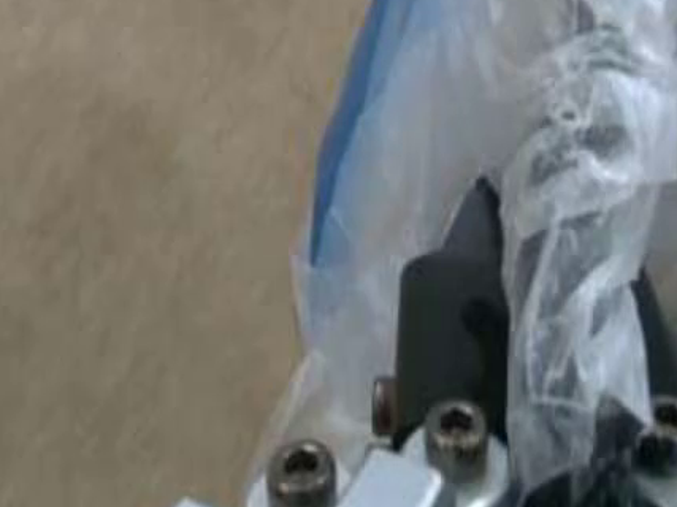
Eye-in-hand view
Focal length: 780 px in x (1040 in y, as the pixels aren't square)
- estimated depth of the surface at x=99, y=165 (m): 0.402
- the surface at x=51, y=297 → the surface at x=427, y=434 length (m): 0.316
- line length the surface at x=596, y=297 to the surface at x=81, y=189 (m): 0.337
